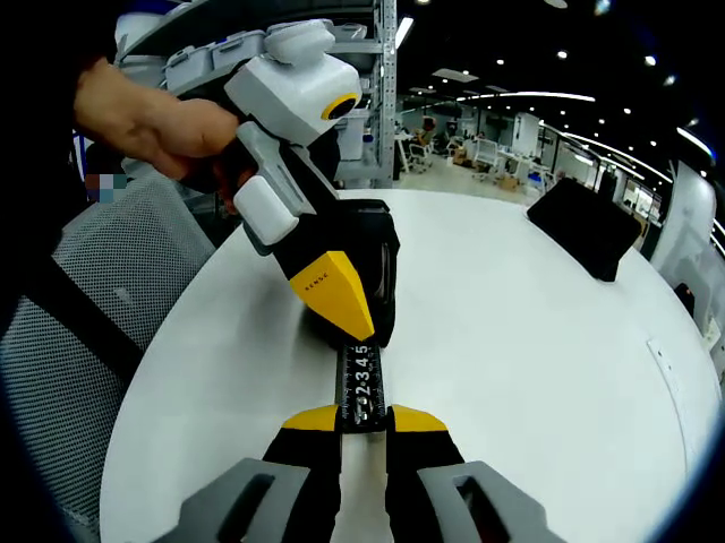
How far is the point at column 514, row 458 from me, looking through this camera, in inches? About 3.8 in.
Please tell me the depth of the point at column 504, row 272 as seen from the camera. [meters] The depth is 0.249 m.
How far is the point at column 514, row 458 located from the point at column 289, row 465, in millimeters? Somewhere around 132 mm.
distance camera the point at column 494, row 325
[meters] It's roughly 0.185 m from the lens.
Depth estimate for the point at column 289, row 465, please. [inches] The point at column 289, row 465 sits about 2.2 in away.
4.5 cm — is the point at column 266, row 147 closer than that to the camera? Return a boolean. false
